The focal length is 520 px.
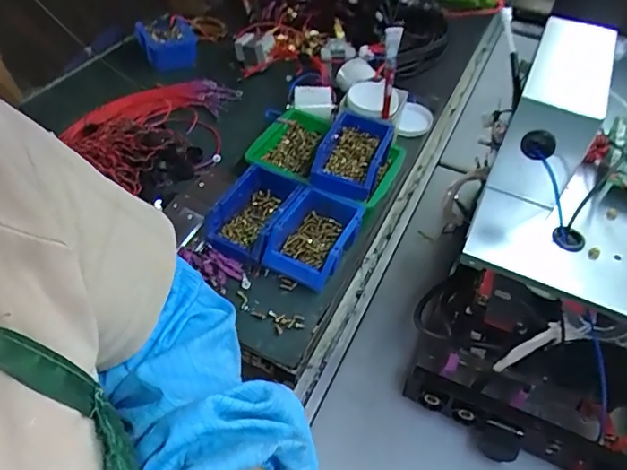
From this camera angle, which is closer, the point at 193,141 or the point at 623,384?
the point at 623,384

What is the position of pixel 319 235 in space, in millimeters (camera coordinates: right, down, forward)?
(10, 1, 866)

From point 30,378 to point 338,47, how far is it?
3.712ft

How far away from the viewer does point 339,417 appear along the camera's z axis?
71.2cm

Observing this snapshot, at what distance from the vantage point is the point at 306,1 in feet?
4.566

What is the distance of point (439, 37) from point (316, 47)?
1.495 ft

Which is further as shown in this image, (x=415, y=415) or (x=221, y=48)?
(x=221, y=48)

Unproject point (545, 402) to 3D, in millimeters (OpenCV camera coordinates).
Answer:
(333, 239, 739)

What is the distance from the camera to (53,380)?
20.4cm

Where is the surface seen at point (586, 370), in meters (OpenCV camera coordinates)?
(0.355, 0.177, 0.672)

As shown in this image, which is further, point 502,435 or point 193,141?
point 193,141

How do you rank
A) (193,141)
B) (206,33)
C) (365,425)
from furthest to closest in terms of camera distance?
1. (206,33)
2. (193,141)
3. (365,425)

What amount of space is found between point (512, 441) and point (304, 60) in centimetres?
90.5

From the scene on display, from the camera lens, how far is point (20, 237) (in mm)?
198

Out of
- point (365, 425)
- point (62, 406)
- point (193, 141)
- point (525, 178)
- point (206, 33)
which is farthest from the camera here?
point (206, 33)

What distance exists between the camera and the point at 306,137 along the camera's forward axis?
0.997m

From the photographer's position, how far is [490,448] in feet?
2.110

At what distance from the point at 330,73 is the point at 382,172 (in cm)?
33.6

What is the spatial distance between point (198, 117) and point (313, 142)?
0.249 meters

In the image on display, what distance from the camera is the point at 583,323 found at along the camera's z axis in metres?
0.518

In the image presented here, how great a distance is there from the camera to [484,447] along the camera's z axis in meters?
0.648

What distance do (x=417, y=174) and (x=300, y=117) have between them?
0.275 m

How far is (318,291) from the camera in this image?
2.559 ft
